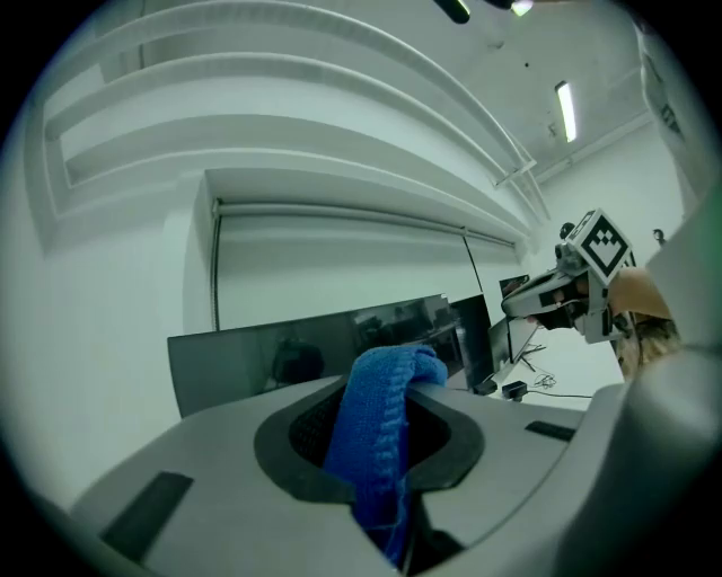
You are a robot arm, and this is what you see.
- depth of the spot at pixel (x=265, y=387)
No need to be exact. Answer in a sentence.
- From the look of it, the spot at pixel (x=265, y=387) is 23 centimeters from the camera.
- Estimate how far from the lens the spot at pixel (x=251, y=215) is. No need to be exact. Answer in a sentence.
- The estimated depth of the spot at pixel (x=251, y=215) from the camera is 65 centimeters.
- I'd like the distance from the camera to the monitor seen at (x=261, y=355). No need to be exact. Answer in a sentence.
- The picture puts the monitor seen at (x=261, y=355) at a depth of 24 centimeters.
- Which one is closer up, the spot at pixel (x=475, y=196) or the spot at pixel (x=364, y=219)? Answer in a sentence.
- Looking at the spot at pixel (x=475, y=196) and the spot at pixel (x=364, y=219), the camera sits closer to the spot at pixel (x=364, y=219).
- how far between the spot at pixel (x=407, y=319) and the monitor seen at (x=261, y=355)
No need to be exact. Reply in plain English.
- Straight-line distance, the spot at pixel (x=407, y=319) to the monitor seen at (x=261, y=355): 30 centimeters.
